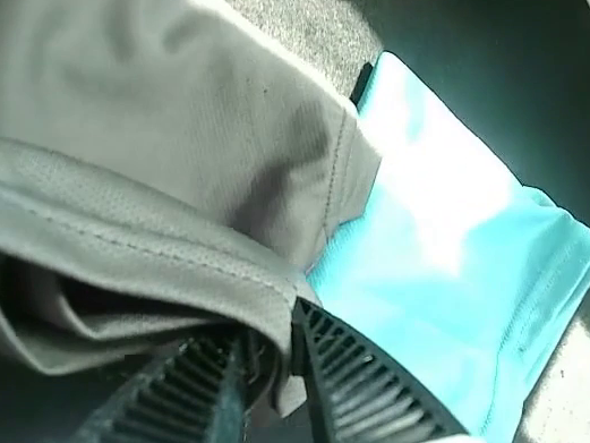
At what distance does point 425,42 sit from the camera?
26.7cm

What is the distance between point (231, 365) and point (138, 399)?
0.019 metres

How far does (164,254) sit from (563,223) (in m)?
0.233

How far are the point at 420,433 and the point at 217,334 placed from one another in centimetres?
4.7

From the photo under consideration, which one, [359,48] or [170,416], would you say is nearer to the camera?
[170,416]

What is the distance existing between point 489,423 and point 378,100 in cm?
16.1

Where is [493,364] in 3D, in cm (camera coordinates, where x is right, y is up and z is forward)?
(9.9, -7.1, 25.6)

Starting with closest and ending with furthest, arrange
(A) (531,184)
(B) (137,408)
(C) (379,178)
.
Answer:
(B) (137,408)
(C) (379,178)
(A) (531,184)

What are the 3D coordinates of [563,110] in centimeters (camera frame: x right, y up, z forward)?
(17.2, 7.1, 32.9)

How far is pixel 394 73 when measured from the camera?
23.1 centimetres

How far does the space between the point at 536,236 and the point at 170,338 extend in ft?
0.725

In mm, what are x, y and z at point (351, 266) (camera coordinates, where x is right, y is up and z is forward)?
(23, -19, 210)

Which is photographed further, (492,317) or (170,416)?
(492,317)

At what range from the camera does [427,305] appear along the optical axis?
0.236 metres

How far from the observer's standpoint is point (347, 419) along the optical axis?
0.280 ft

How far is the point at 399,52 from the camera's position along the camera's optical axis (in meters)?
0.256

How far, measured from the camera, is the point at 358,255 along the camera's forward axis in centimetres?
21.2

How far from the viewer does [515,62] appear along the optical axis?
30.4 cm

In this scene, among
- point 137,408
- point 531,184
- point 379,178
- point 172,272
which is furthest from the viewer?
point 531,184

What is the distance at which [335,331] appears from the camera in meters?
0.111

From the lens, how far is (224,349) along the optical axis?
10.8cm

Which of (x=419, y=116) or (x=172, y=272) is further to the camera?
(x=419, y=116)
